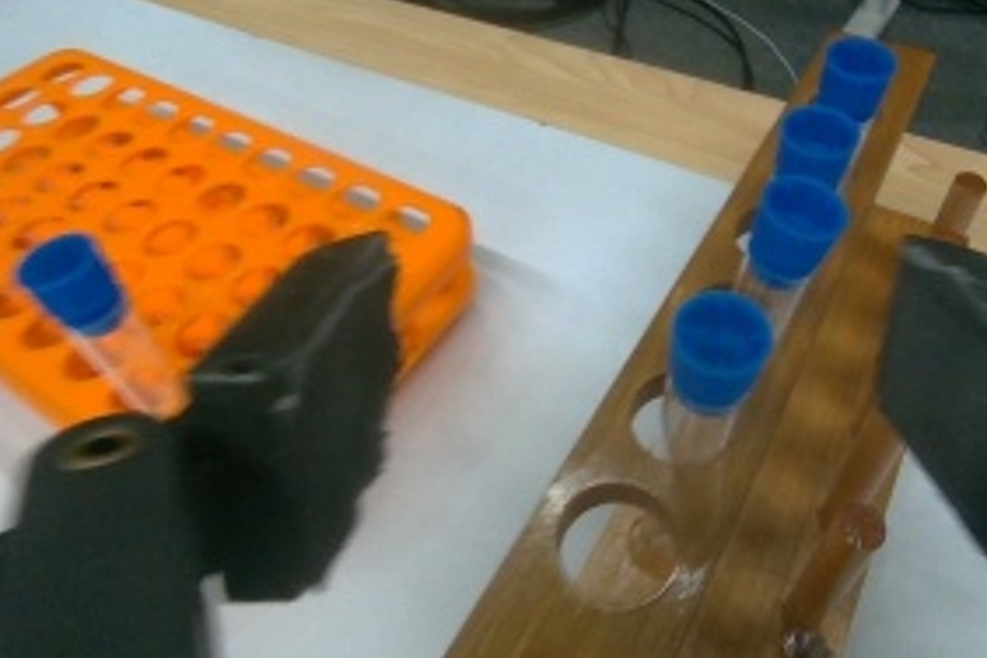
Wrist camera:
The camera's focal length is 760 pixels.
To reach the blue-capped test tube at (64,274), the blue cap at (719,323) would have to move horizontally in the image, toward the left.
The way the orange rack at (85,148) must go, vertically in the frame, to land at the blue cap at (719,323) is down.
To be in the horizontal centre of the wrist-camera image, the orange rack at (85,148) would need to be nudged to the right.
